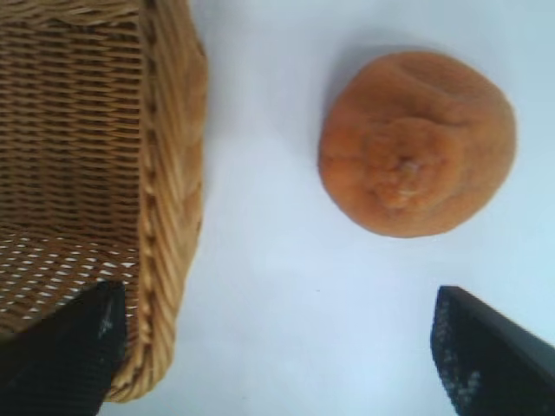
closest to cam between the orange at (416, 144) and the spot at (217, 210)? It's the orange at (416, 144).
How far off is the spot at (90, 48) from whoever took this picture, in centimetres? Somewhere near 22.7 cm.
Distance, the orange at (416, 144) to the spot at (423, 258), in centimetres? Around 9.5 cm, point to point.
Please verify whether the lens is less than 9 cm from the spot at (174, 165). Nope
